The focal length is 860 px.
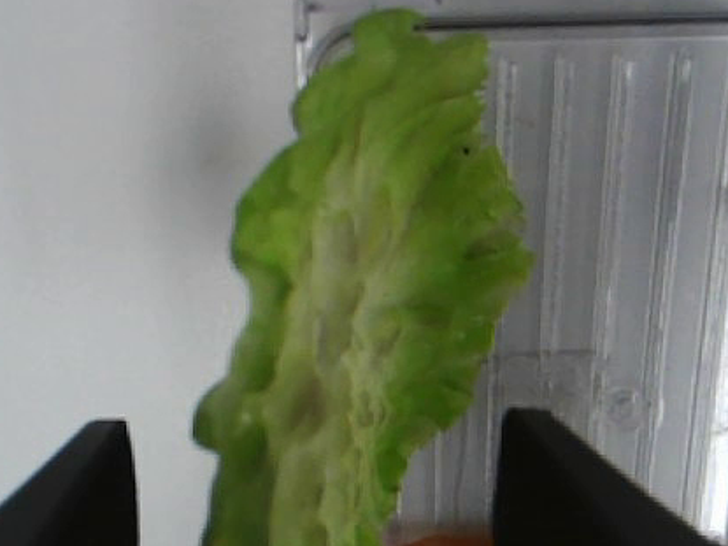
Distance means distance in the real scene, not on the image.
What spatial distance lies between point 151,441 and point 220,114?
7.5cm

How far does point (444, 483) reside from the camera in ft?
0.655

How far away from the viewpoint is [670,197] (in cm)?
18.0

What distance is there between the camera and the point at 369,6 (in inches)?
6.51

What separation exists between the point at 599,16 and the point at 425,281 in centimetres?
9.0

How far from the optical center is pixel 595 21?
0.552 ft

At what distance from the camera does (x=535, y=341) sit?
189 millimetres

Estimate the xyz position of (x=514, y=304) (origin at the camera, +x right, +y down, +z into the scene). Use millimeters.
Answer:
(32, 7, 186)

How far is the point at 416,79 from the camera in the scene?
10.5 centimetres

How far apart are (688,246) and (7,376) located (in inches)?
5.76

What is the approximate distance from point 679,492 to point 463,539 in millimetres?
49

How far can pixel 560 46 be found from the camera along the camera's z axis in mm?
169

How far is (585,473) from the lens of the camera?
100mm

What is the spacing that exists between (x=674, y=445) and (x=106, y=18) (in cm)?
15.0

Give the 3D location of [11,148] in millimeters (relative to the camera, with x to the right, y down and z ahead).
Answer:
(-71, -25, 169)

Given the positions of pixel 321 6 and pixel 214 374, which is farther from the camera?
pixel 214 374

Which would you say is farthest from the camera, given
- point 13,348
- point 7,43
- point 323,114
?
point 13,348

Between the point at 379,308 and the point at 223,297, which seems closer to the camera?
the point at 379,308

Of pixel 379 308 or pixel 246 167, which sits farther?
pixel 246 167

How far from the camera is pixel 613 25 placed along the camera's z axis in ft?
0.553

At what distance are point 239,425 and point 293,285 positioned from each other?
16 millimetres

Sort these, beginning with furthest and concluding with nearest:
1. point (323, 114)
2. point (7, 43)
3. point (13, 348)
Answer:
point (13, 348), point (7, 43), point (323, 114)

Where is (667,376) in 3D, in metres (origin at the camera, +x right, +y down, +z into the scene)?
(0.065, 0.022, 0.193)
